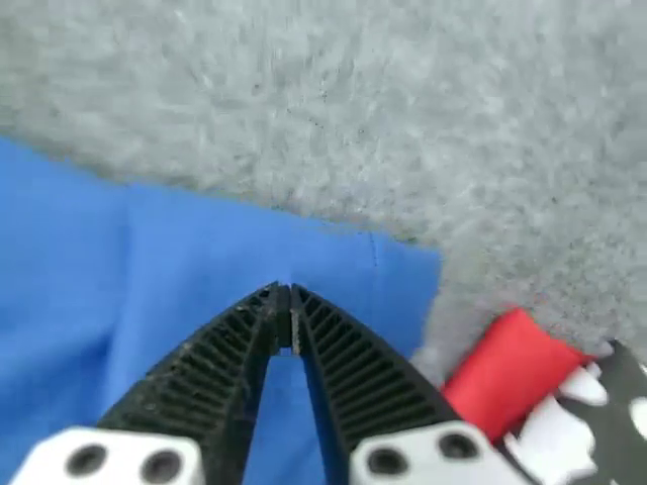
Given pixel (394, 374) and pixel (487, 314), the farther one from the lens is pixel (487, 314).
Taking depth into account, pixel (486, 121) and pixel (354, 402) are 0.103m apart.
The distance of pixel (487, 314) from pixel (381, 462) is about 0.105m.
